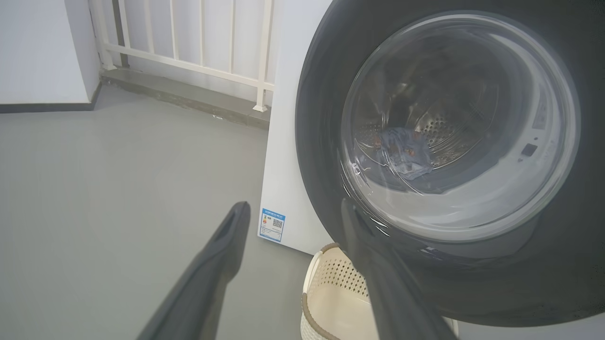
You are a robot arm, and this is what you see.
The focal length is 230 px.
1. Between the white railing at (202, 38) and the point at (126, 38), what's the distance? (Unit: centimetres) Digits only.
53.7
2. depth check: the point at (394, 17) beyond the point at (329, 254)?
No
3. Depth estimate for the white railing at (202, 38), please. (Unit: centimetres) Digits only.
124.5
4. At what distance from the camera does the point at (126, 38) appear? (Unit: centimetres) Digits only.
134.5
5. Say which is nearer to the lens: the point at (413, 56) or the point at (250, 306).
point at (413, 56)
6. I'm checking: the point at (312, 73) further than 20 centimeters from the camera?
Yes
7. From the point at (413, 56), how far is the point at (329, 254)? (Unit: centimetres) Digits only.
45.9
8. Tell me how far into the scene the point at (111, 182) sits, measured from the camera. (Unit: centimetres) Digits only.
82.5
